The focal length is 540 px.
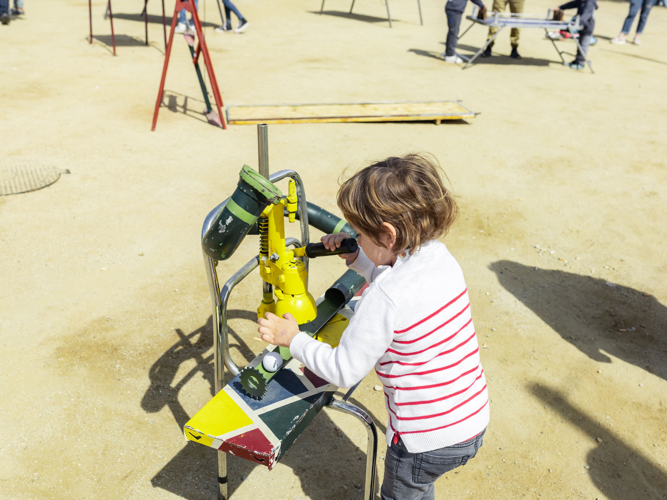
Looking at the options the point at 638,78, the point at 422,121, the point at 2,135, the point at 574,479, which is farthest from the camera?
the point at 638,78

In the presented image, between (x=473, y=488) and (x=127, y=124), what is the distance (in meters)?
4.90

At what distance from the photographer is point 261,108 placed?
238 inches

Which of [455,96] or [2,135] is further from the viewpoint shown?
[455,96]

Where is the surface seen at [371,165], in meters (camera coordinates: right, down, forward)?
(0.10, -0.21, 1.38)

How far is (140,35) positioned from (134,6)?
3.15 m

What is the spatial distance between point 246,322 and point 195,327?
0.89 ft

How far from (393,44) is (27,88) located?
6090 millimetres

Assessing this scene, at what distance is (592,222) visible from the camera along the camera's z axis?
4258mm

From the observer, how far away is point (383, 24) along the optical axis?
11598mm

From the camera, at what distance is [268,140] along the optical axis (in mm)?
5136

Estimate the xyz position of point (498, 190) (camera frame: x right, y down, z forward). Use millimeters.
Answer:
(1414, -506, 4640)

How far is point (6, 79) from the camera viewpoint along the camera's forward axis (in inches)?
266

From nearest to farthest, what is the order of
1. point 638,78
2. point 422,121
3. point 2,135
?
point 2,135 < point 422,121 < point 638,78

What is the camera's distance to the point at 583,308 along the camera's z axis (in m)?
3.28

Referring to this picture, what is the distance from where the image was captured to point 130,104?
6.16 metres

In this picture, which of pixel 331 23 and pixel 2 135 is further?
pixel 331 23

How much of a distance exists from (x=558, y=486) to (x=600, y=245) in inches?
89.5

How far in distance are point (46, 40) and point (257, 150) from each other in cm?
581

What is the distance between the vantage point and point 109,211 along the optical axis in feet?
13.3

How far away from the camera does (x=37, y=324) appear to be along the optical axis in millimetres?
2915

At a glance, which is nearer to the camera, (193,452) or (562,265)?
(193,452)

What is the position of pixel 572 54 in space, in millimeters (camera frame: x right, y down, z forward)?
(4042, -3296, 9150)
